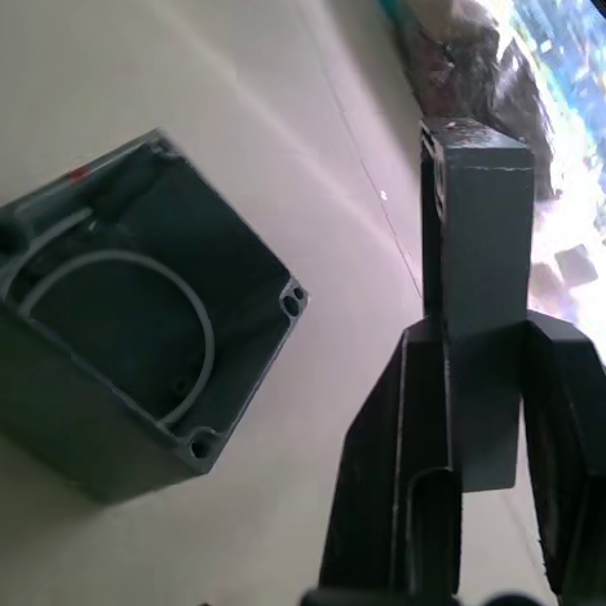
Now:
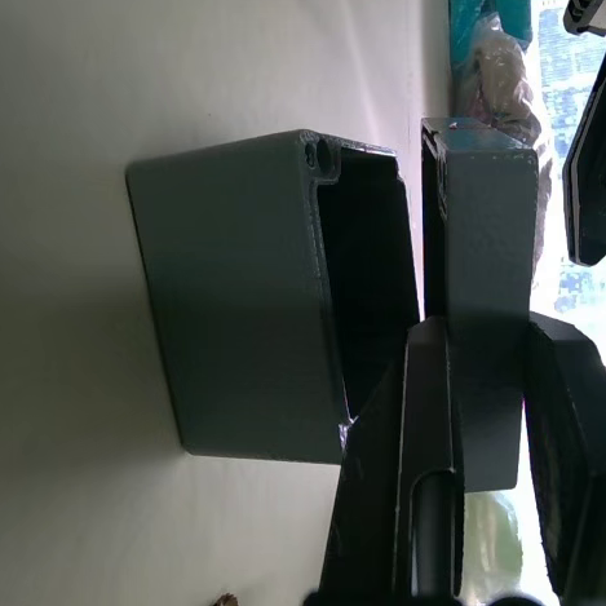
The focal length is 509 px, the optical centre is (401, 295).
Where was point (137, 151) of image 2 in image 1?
out of view
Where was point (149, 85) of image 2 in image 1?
out of view
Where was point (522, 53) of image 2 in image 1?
out of view
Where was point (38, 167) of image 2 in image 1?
out of view
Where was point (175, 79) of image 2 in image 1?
out of view
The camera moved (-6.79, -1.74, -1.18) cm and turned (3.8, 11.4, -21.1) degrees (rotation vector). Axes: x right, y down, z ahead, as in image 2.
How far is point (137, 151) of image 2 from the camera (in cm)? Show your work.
In image 1: out of view, so can't triangulate
Estimated depth ≈ 10.6 cm
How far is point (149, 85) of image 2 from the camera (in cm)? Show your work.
In image 1: out of view, so can't triangulate
Estimated depth ≈ 11.1 cm
